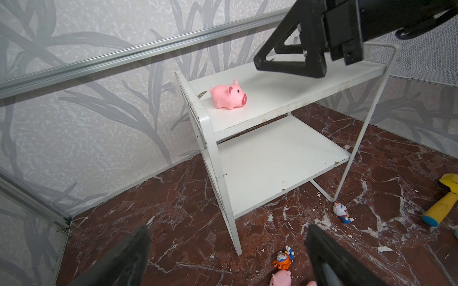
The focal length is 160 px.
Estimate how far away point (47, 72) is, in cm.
37.1
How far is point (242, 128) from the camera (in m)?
0.192
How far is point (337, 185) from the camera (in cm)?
47.7
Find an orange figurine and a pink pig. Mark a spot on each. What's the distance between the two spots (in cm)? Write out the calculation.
Orange figurine: pixel (283, 259), depth ~ 34.2 cm
Pink pig: pixel (228, 95), depth ~ 20.1 cm
Offset in the image plane ~ 31.2 cm
Depth offset = 34.2 - 20.1 = 14.1 cm
Straight-line distance = sqrt(offset in the image plane**2 + depth offset**2) = sqrt(31.2**2 + 14.1**2) = 34.2 cm
